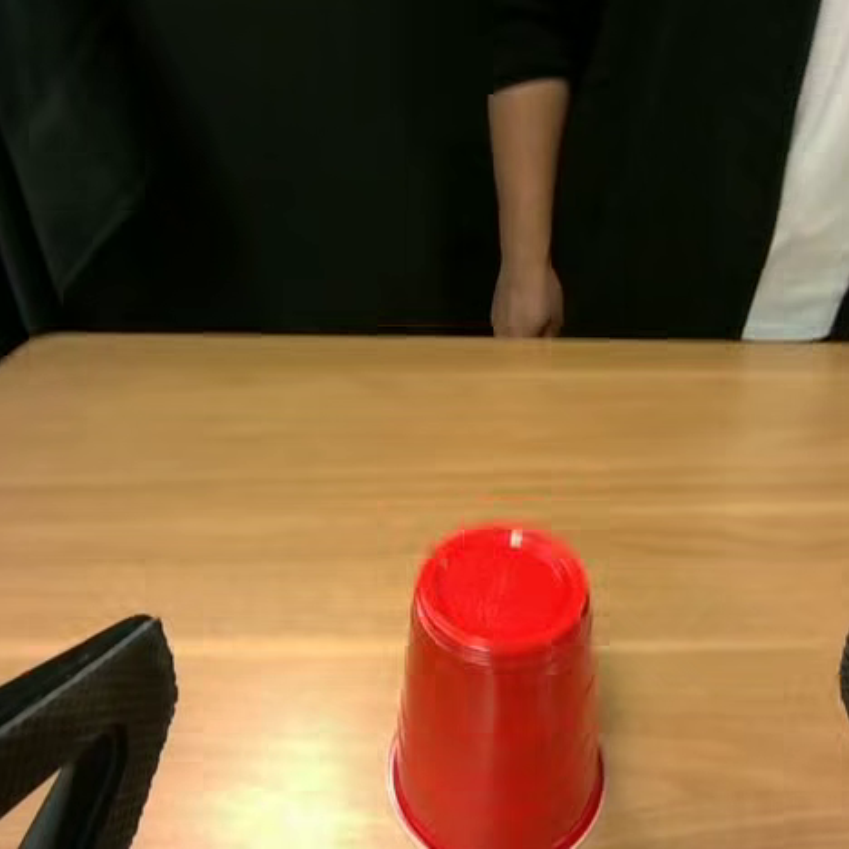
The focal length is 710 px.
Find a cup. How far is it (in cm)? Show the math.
Position in the image: (496, 768)
Opposite edges: (405, 687), (594, 687)
Size in the image = 594 − 405 = 189 px
Real size ≈ 6.9 cm
Depth = focal length × real size / size in the image = 710 × 6.9 / 189 = 25.9 cm
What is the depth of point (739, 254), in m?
0.67
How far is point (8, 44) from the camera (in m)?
0.57
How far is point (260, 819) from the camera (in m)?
0.29
